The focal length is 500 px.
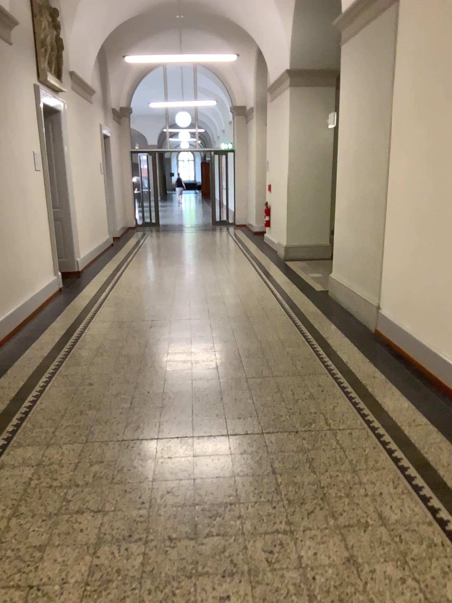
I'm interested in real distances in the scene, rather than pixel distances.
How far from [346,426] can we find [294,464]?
0.53m

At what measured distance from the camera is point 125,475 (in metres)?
2.47

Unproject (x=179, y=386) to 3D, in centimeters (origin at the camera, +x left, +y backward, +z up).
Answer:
(34, -354, -62)

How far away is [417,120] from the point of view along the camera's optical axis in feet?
12.0

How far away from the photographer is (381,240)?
448cm

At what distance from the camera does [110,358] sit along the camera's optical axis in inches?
161

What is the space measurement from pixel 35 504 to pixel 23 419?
0.89 metres

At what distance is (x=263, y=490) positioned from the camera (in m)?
2.36

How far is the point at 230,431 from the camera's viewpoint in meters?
2.91

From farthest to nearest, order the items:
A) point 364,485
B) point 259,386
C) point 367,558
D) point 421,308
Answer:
point 421,308 → point 259,386 → point 364,485 → point 367,558

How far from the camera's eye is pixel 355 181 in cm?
468

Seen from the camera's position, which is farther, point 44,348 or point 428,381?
point 44,348

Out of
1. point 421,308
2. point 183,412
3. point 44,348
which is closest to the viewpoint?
point 183,412

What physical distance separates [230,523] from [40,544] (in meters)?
0.79

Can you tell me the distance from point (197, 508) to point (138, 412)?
1032 millimetres

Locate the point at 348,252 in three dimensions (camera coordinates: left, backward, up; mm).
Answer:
(-1212, -4961, 476)

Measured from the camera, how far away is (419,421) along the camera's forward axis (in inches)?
118

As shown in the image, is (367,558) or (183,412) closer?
(367,558)

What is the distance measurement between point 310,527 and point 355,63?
406 cm

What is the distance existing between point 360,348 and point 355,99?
230cm

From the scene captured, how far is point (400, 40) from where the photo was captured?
12.4 ft

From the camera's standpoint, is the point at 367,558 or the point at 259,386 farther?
the point at 259,386

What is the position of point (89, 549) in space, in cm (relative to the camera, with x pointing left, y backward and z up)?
(55, -200, -100)
